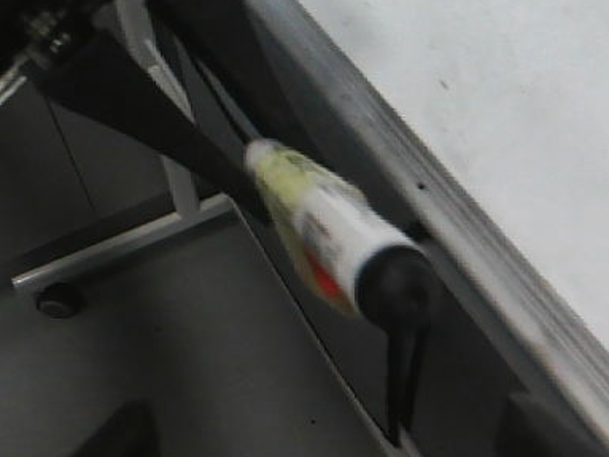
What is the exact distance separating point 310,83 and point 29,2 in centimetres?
15.3

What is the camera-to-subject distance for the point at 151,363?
1.23 metres

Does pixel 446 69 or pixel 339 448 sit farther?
pixel 339 448

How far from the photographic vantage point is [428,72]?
0.29 meters

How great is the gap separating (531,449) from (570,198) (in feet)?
0.55

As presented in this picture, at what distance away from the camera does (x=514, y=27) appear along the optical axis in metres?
0.27

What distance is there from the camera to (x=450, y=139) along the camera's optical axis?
0.927 ft

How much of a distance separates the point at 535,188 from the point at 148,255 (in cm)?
113.9

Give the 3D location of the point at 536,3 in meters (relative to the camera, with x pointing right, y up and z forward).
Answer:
(0.079, 0.076, 0.265)

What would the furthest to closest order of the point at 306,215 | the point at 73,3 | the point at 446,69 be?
the point at 446,69, the point at 73,3, the point at 306,215

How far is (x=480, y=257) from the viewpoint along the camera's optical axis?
0.856ft

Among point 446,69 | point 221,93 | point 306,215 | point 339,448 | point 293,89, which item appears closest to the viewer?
point 306,215

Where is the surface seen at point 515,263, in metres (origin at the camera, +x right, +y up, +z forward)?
(0.070, -0.012, 0.255)

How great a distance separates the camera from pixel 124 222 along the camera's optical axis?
1.35 metres

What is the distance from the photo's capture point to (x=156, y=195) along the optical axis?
133.9 centimetres

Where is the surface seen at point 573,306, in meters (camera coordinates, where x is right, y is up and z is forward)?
(0.084, -0.024, 0.241)

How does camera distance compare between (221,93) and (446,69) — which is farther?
(446,69)

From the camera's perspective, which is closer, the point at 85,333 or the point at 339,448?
the point at 339,448

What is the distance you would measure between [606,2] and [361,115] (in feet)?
0.33

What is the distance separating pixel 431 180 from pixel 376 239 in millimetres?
144

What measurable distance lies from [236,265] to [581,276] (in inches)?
42.48

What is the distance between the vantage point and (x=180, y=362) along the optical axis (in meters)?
1.23

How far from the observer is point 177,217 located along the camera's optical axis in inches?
52.58
